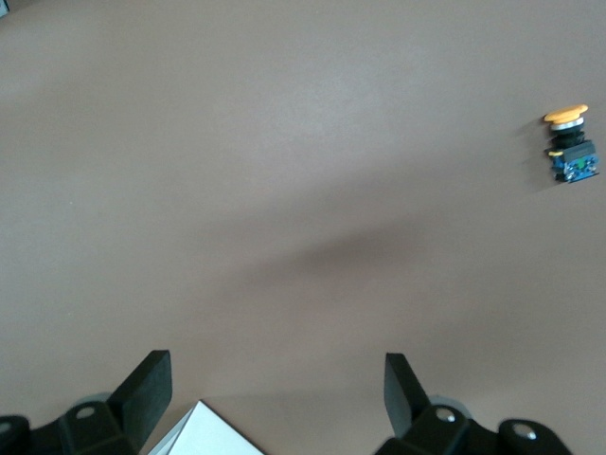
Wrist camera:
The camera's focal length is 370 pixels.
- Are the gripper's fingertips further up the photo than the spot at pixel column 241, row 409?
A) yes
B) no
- A
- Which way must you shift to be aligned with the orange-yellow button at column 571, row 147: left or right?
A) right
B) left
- A
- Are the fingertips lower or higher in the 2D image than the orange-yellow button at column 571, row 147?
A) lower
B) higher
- A
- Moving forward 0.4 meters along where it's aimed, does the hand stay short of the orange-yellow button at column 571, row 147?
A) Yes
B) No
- B
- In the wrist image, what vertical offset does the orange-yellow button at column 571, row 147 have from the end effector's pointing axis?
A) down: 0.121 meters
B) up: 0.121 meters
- B
